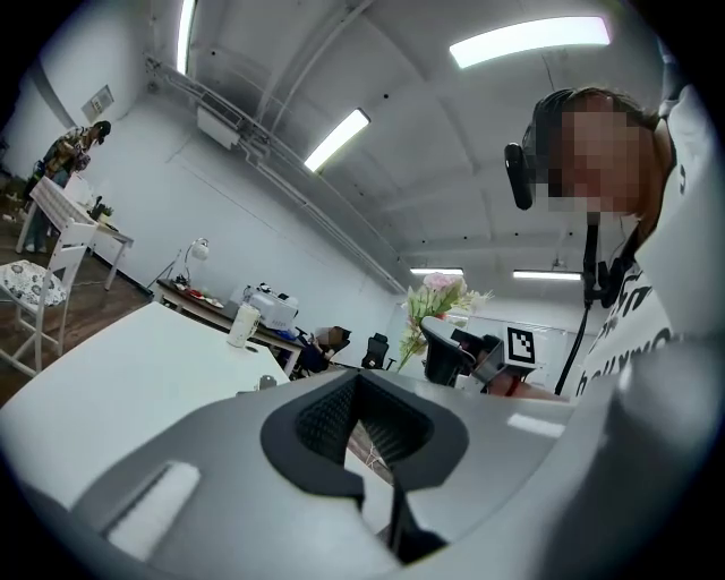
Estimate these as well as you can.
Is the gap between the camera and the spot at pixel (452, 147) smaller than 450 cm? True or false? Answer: True
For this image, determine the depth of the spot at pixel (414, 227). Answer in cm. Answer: It's about 394.0 cm away.
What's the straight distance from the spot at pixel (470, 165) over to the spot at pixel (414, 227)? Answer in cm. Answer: It's about 200.7 cm.
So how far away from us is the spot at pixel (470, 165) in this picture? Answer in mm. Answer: Maybe 2000 mm.
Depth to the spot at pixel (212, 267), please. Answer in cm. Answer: That's 237.8 cm.
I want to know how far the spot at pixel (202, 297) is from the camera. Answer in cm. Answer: Estimated at 100.2 cm.
